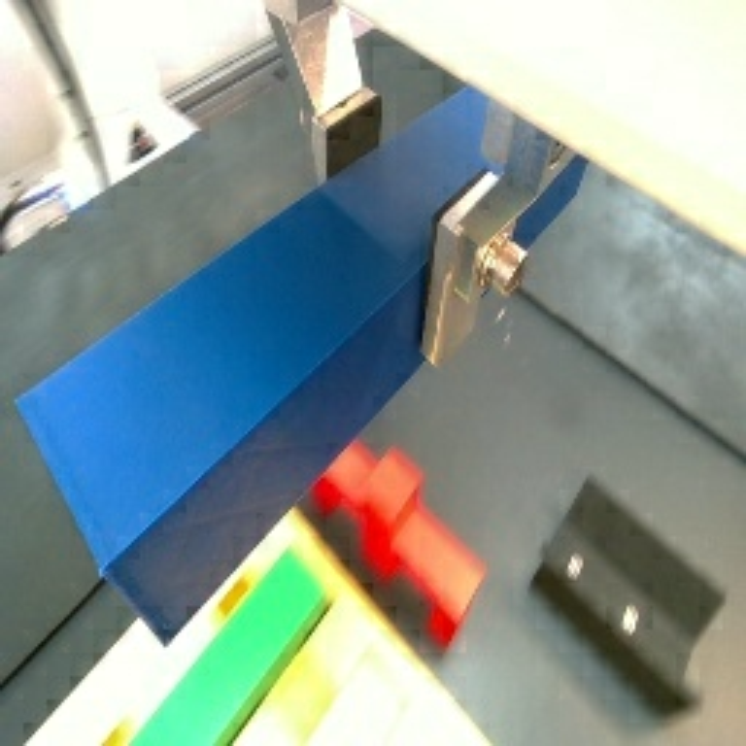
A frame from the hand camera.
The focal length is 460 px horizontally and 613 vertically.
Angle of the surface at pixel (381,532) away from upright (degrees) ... 4°
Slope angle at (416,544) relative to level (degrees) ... 4°
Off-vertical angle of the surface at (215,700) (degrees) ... 88°
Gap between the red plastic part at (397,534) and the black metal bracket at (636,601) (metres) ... 0.042 meters
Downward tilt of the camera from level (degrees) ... 52°
